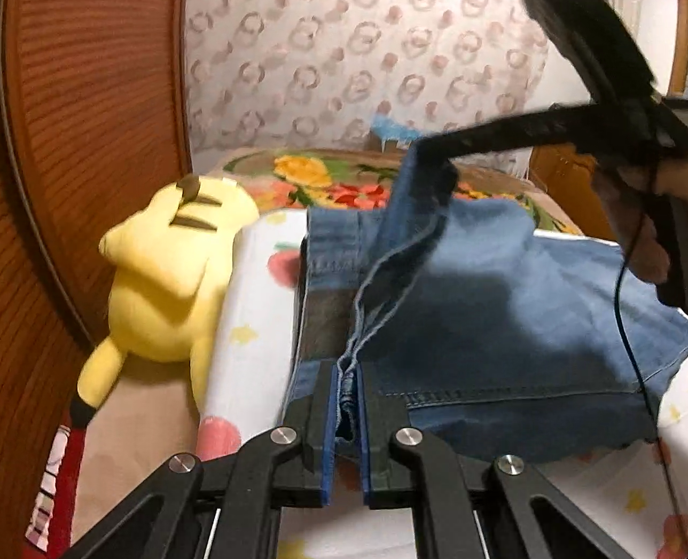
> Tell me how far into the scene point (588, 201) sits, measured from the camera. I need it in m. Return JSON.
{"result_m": 1.485}
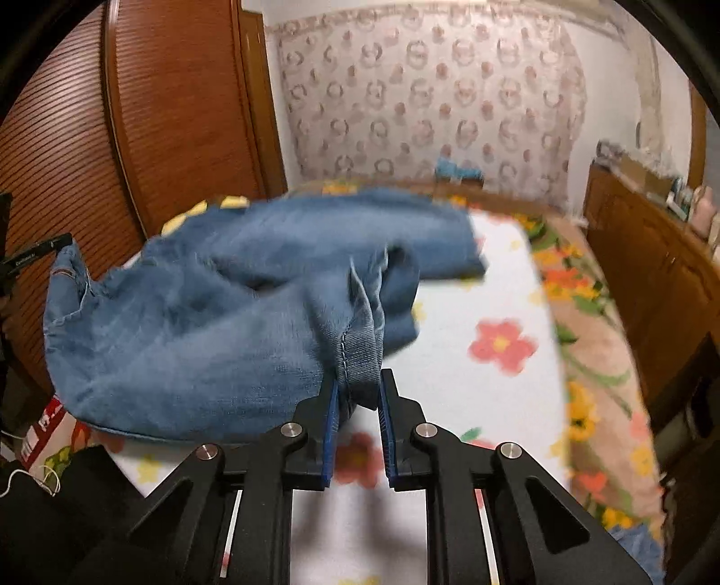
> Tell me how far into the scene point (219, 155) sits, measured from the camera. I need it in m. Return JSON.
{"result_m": 1.101}
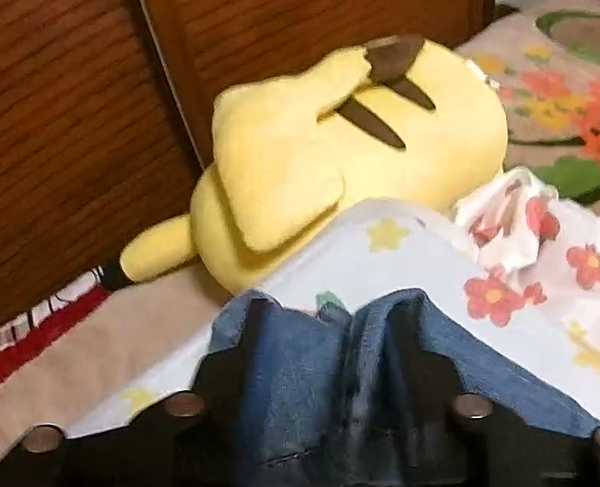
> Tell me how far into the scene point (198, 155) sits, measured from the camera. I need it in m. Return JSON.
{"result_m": 0.857}
